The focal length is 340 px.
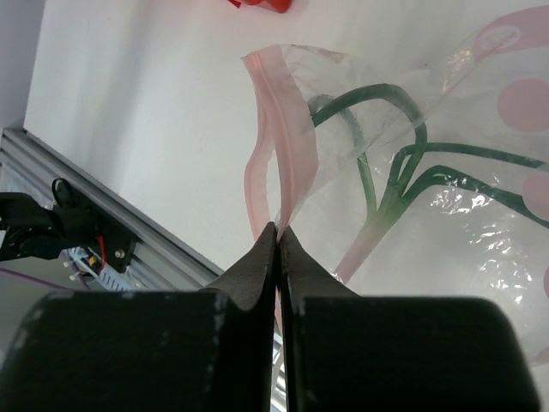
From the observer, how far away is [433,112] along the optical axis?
1.132ft

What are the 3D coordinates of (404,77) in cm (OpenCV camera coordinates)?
(12.8, -12.0, 34.3)

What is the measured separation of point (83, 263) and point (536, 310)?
632 millimetres

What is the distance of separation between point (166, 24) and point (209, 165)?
20.5 centimetres

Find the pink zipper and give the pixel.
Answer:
[273,120]

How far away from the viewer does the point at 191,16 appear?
1.481 ft

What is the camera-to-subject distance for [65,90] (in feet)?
1.879

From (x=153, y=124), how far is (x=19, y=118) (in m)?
0.380

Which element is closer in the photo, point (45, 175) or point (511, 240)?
point (511, 240)

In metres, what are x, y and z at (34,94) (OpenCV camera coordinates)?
(-0.451, -0.184, 0.616)

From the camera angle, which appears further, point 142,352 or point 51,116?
point 51,116

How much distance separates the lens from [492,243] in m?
0.314

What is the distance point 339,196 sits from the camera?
0.356m

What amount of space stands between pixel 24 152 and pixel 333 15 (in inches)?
24.36

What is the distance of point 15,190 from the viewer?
670 millimetres

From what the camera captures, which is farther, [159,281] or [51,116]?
[51,116]

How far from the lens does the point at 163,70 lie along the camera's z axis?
1.574 feet

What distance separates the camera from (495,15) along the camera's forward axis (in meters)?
0.301
